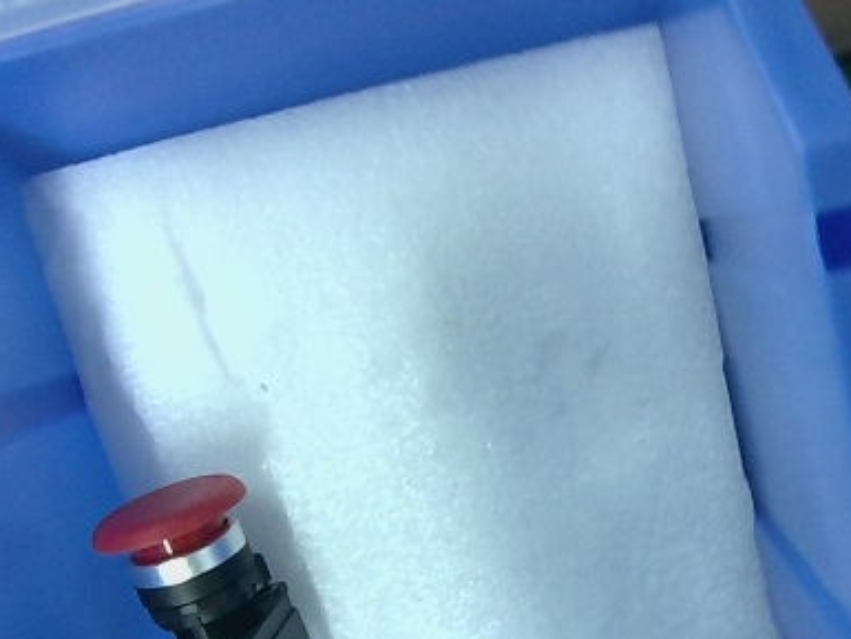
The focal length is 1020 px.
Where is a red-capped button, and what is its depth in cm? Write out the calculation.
Pixel: (166, 525)
Edge pixels: (94, 547), (245, 497)
Size in the image = sqrt((245 - 94)**2 + (547 - 497)**2) = 159 px
Actual size ~ 3.7 cm
Distance = focal length * actual size / size in the image = 1020 * 3.7 / 159 = 23.7 cm
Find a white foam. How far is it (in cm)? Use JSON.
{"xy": [412, 306], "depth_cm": 25.8}
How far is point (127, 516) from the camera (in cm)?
25.2
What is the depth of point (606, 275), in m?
0.255
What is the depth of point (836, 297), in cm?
16.3
